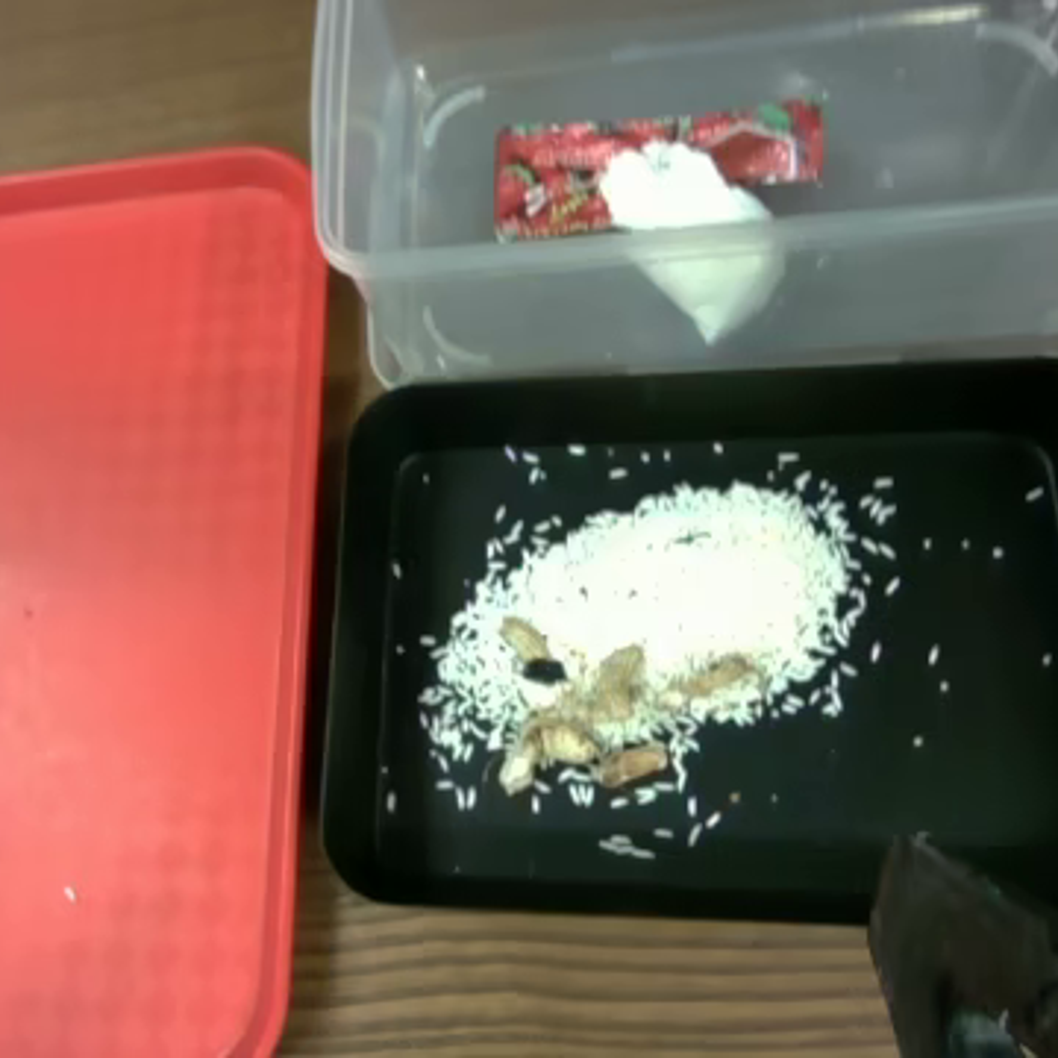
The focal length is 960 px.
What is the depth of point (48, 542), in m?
0.413
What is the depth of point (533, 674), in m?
0.350
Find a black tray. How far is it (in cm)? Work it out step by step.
Location: (1053, 783)
Opposite edges: (775, 918), (802, 372)
Apparent size = √((802 − 775)² + (918 − 372)²) = 547 px
Actual size ≈ 19.0 cm
Depth = focal length × actual size / apparent size = 960 × 19.0 / 547 = 33.3 cm
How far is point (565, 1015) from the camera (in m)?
0.319
